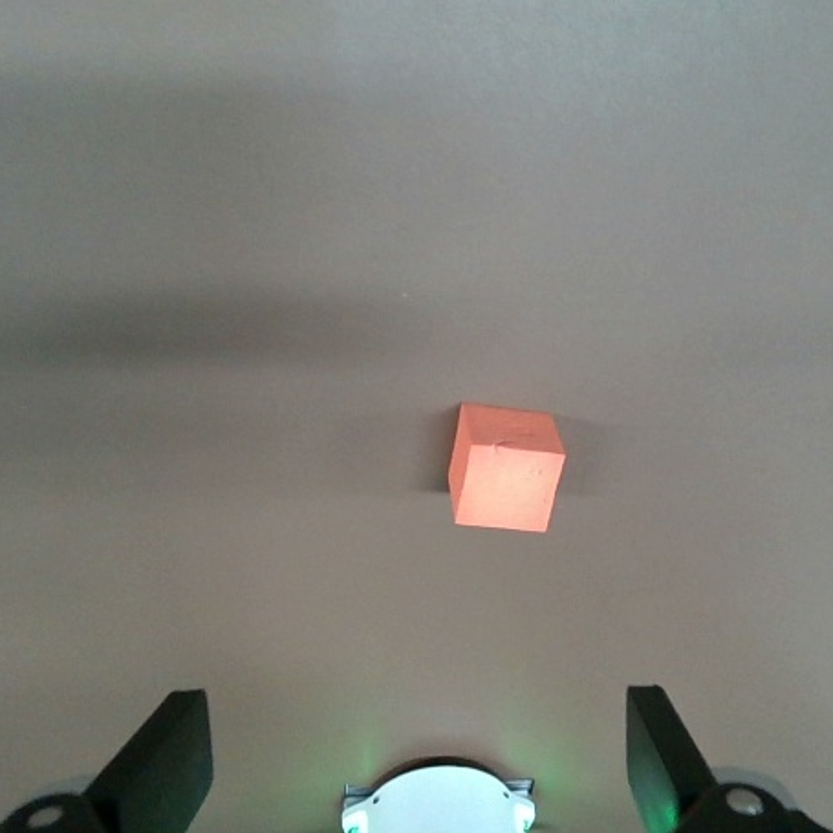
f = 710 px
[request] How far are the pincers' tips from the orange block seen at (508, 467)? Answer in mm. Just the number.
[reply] 286
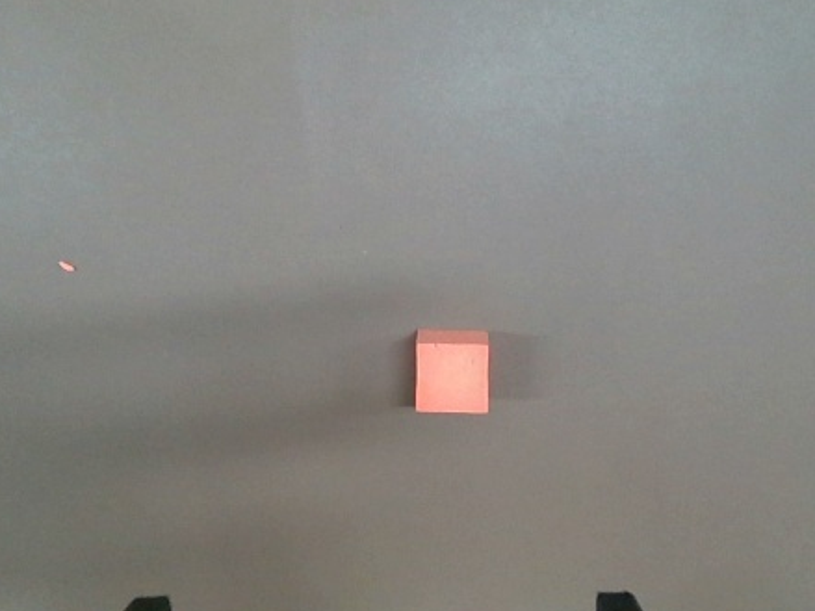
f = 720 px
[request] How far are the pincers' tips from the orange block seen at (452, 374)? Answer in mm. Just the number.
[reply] 444
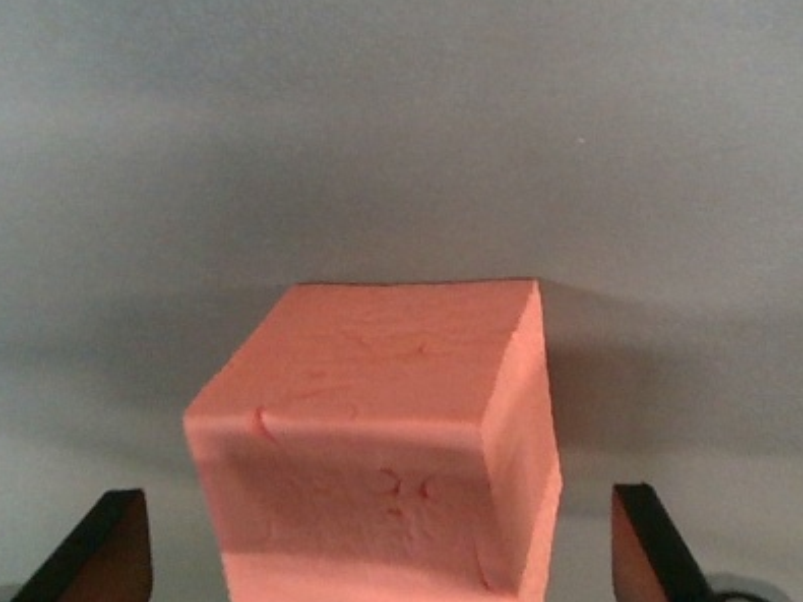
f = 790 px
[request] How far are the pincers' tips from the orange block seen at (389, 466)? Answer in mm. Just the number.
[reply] 35
